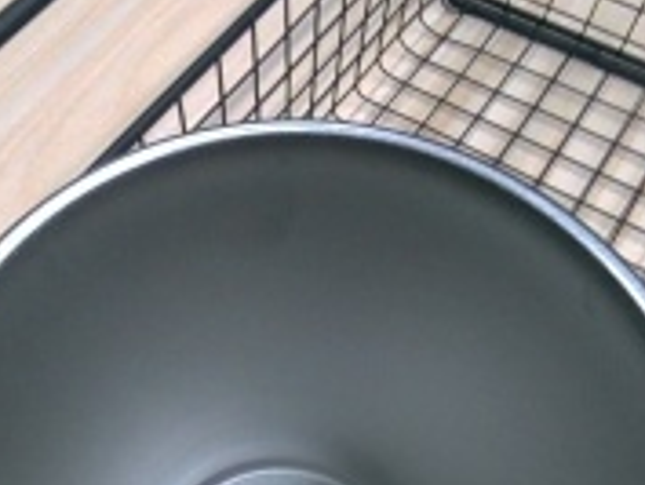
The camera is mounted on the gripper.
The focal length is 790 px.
Prompt: What distance is the cup at (x=311, y=457) from the camera at?
(a) 8.3 inches
(b) 3.9 inches
(c) 17.3 inches
(d) 1.9 inches
Response: b

Prompt: What distance is the spot at pixel (x=74, y=1) from the camera at?
(a) 11.1 inches
(b) 27.6 inches
(c) 17.5 inches
(d) 43.6 inches
Response: a

Prompt: What distance is the spot at pixel (x=409, y=78) from the camera at?
(a) 10.4 inches
(b) 3.7 inches
(c) 6.2 inches
(d) 2.2 inches
Response: a

Prompt: What distance is the spot at pixel (x=537, y=111) from the camera at?
(a) 2.5 inches
(b) 20.9 inches
(c) 5.1 inches
(d) 10.3 inches
Response: d

Prompt: What distance is the spot at pixel (x=267, y=180) from the camera at?
(a) 7.1 inches
(b) 3.5 inches
Response: b

